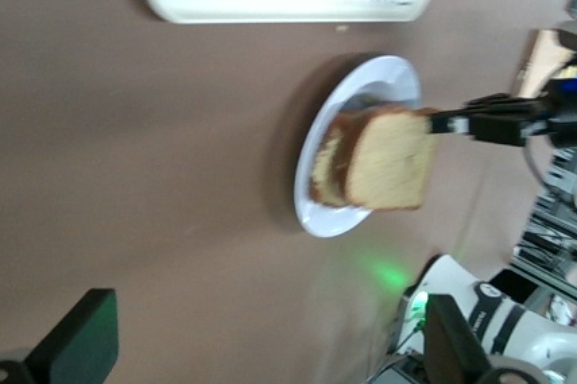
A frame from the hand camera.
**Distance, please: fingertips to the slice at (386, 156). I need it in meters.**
0.398 m.

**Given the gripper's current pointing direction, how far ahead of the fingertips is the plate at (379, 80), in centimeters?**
42.3 cm.

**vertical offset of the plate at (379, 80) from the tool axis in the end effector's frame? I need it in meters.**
Up: 0.073 m.

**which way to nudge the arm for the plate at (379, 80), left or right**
Right.

